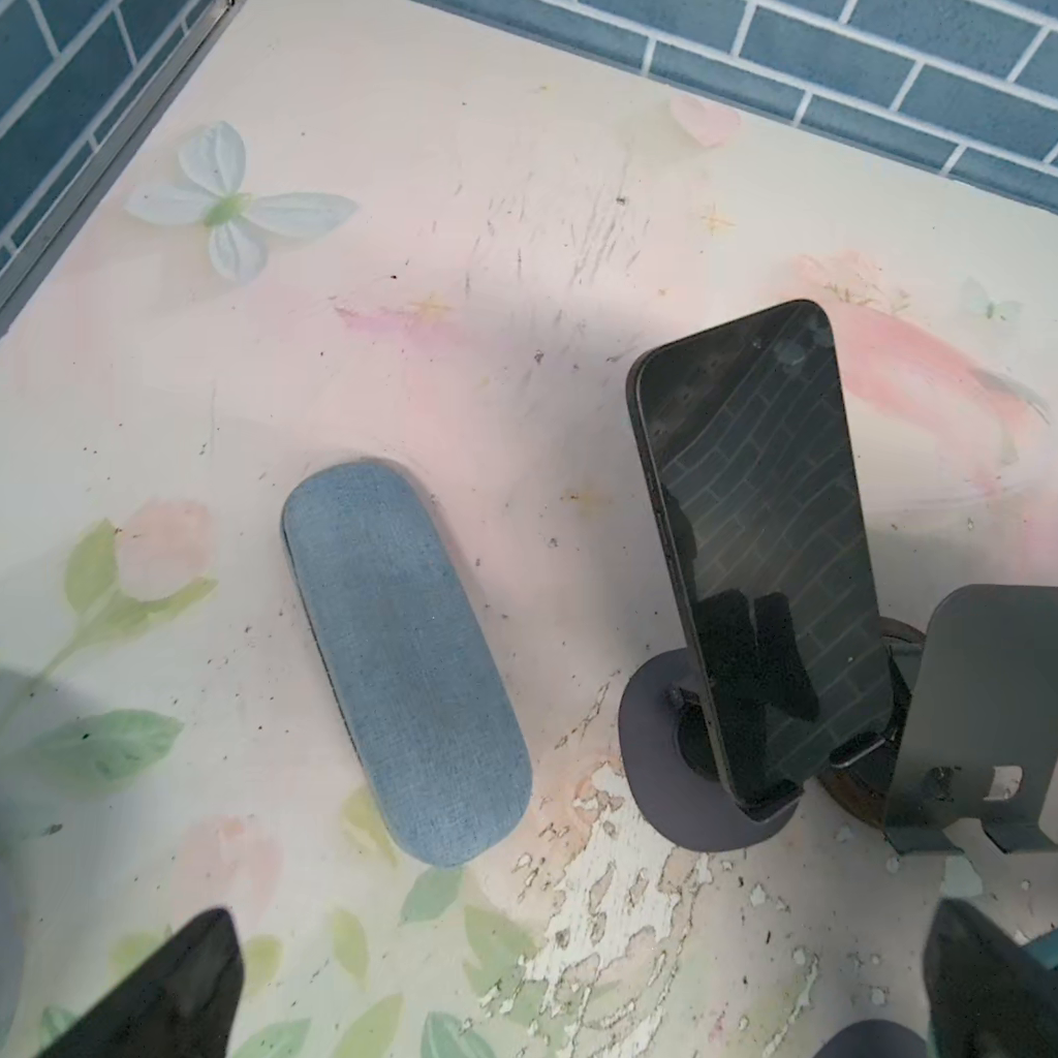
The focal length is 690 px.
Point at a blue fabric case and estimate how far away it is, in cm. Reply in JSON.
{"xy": [429, 714], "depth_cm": 26.4}
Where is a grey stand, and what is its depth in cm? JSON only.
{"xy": [683, 800], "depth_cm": 30.0}
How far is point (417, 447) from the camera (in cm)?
35.0
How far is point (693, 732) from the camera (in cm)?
30.6
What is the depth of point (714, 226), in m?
0.456
